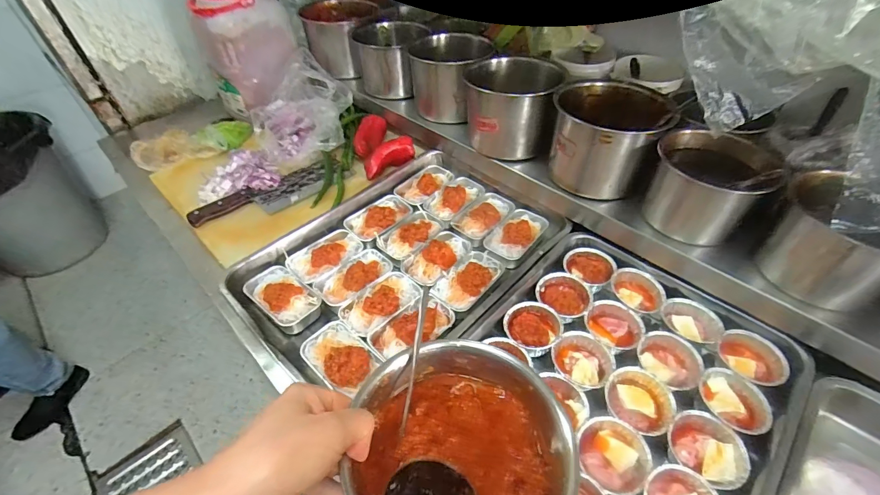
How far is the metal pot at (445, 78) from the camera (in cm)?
83.0
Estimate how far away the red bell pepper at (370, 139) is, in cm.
87.5
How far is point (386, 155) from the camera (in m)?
0.80
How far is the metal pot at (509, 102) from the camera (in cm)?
74.0
